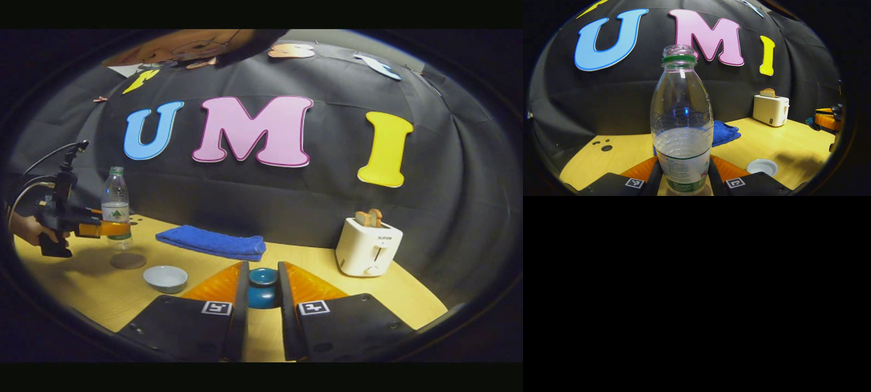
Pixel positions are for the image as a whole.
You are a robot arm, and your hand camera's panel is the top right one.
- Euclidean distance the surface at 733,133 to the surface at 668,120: 382 mm
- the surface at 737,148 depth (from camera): 320 mm
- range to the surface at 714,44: 383 mm
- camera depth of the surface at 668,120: 84 mm
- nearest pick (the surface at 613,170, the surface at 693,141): The surface at 693,141
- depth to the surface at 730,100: 513 mm
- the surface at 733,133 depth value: 395 mm
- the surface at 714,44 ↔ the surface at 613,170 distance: 603 mm
